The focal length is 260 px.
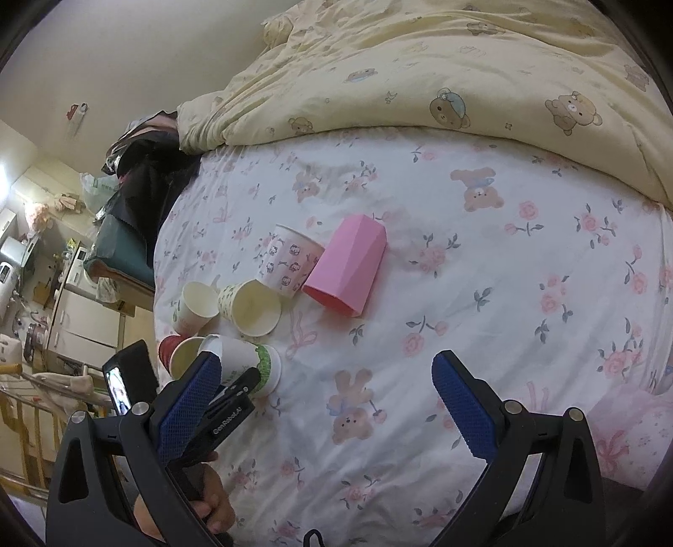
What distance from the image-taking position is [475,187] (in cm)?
23.0

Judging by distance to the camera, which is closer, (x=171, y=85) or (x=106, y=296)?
(x=106, y=296)

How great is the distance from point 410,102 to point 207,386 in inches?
13.86

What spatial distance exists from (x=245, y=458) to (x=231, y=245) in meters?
0.35

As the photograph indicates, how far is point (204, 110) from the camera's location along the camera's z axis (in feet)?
2.76

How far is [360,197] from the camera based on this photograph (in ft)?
1.05

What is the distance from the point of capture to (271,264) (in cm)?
28.5

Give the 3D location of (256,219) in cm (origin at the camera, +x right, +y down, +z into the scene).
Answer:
(-12.3, -10.9, 44.2)

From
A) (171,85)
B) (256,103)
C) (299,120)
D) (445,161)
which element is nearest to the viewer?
(445,161)

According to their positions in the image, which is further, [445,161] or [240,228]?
[240,228]

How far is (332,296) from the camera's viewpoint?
0.23 m

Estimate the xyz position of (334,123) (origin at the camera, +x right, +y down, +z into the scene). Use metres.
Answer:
(0.014, -0.260, 0.377)

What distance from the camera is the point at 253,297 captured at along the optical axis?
0.974ft

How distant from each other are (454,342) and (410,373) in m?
0.05

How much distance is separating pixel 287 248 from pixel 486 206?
0.716 feet

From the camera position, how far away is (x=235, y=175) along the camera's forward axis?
56.0 centimetres

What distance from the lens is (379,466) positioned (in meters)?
0.18

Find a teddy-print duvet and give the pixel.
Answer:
(463, 76)
